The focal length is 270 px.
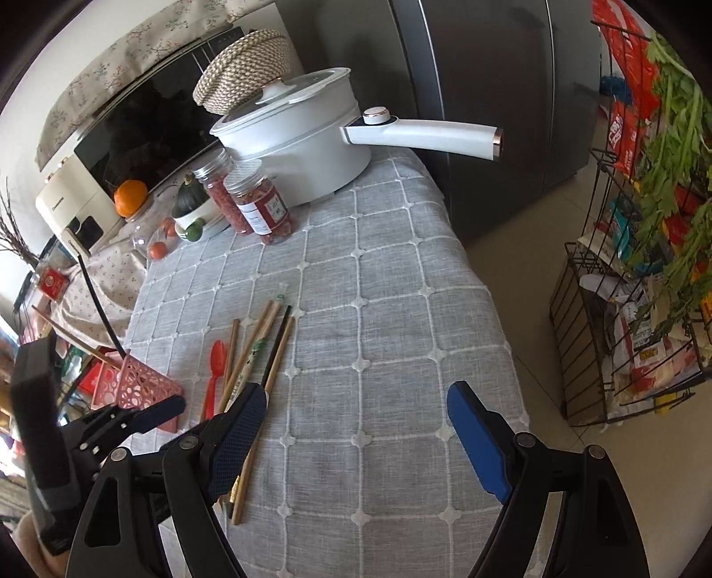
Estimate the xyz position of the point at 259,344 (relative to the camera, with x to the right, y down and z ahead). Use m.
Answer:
(-0.111, 0.036, 0.294)

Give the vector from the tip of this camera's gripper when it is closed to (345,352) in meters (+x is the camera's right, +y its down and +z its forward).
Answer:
(-0.013, 0.002, 0.138)

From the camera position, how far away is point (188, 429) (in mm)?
265

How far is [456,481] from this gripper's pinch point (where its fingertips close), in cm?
13.0

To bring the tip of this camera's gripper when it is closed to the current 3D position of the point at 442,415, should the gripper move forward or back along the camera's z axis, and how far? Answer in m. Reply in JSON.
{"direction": "forward", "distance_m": 0.080}

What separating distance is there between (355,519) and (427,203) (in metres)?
0.366

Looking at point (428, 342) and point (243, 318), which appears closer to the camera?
point (428, 342)

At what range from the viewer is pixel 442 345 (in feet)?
0.791

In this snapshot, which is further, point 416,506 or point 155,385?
point 155,385

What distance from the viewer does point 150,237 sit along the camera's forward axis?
0.460 m

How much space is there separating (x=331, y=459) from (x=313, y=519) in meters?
0.060

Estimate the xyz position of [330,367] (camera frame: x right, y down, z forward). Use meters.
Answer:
(-0.027, 0.053, 0.264)

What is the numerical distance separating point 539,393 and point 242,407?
557 mm

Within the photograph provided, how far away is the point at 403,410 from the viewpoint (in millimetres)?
223

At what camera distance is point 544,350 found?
0.486 m

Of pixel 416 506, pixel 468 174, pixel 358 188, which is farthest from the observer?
pixel 468 174

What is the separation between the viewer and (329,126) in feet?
1.006

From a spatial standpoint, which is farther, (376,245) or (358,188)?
(358,188)

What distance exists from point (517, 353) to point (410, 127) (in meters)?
0.473

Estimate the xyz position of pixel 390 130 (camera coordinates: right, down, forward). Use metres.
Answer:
(0.040, -0.230, 0.288)

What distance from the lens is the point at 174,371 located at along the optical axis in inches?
12.60

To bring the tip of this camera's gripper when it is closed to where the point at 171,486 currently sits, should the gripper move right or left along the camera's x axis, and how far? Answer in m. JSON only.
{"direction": "left", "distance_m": 0.051}

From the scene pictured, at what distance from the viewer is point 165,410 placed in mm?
180

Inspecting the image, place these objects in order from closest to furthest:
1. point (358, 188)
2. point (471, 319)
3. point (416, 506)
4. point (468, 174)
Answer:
point (416, 506)
point (471, 319)
point (358, 188)
point (468, 174)

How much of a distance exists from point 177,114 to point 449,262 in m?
0.615

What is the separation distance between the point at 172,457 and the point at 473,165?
0.600 meters

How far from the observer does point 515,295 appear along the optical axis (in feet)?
1.855
